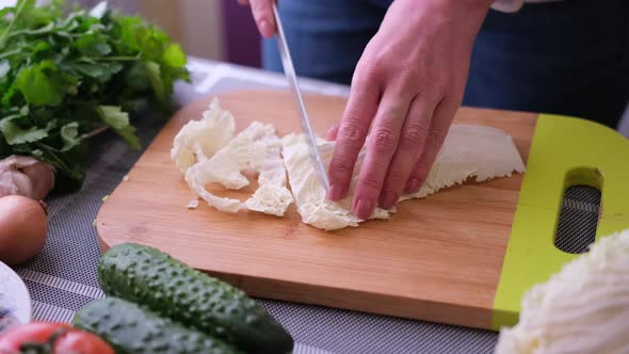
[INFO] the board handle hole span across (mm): 28
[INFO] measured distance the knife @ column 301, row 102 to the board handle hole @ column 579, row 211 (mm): 212
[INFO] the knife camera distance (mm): 726
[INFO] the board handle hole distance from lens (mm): 702
